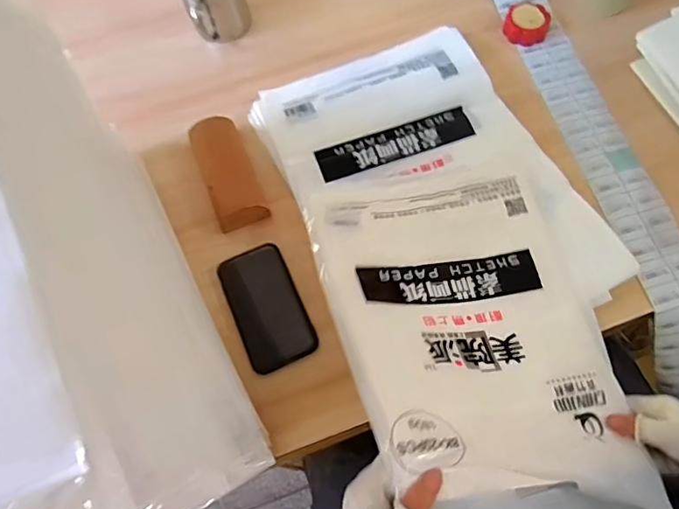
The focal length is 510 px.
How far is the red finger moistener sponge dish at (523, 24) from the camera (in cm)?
73.9
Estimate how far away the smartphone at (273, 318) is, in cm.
58.8
